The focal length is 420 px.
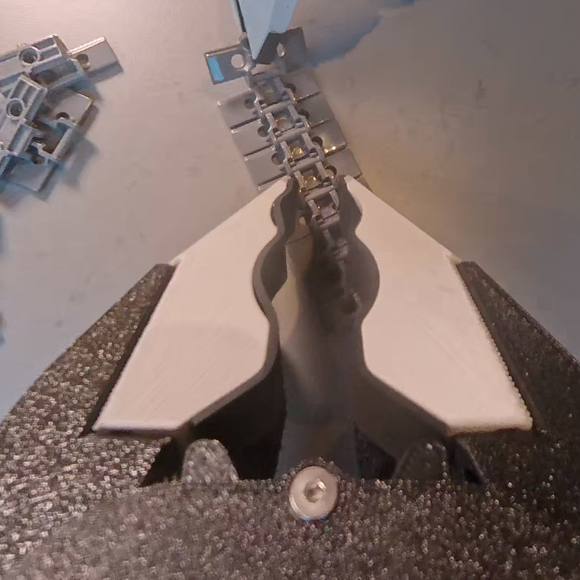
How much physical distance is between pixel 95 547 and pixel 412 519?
0.04m

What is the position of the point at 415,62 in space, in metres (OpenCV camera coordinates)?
(0.052, -0.094, 0.156)

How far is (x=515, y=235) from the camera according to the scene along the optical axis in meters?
0.16

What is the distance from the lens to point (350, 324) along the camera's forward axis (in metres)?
0.15

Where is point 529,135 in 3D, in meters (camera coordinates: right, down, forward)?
(0.099, -0.064, 0.157)

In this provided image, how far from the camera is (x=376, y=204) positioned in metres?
0.11

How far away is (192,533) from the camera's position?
5.5 centimetres

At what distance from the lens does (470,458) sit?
6.3cm

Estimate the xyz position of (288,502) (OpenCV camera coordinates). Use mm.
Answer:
(0, 25, 56)

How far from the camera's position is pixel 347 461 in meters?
0.15

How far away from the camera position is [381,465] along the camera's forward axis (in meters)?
0.15

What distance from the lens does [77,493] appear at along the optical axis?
0.207 ft

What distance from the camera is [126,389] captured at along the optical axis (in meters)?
0.07
